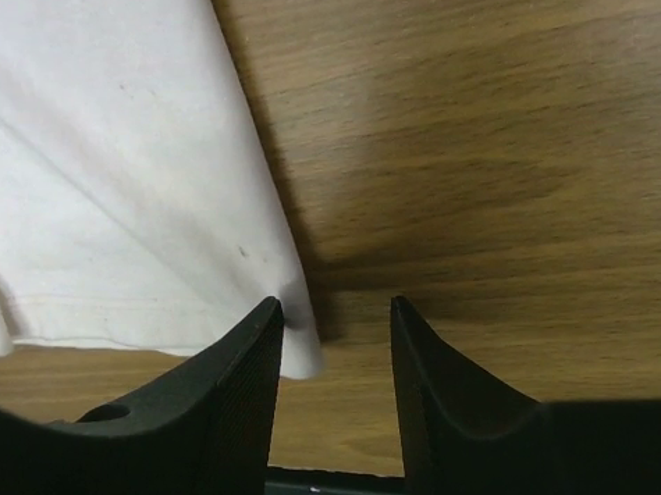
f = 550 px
[INFO] camera range to the surface at (81, 310): 195 mm.
[INFO] the surface at (269, 220) distance from lens: 147 mm.
[INFO] foreground pick, the surface at (114, 113) vs the surface at (471, 163): The surface at (471, 163).
[INFO] camera depth of the surface at (176, 206): 154 mm.
[INFO] the surface at (320, 221) range from camera: 145 mm.
[INFO] the surface at (269, 220) to the surface at (471, 163) dist: 55 mm.
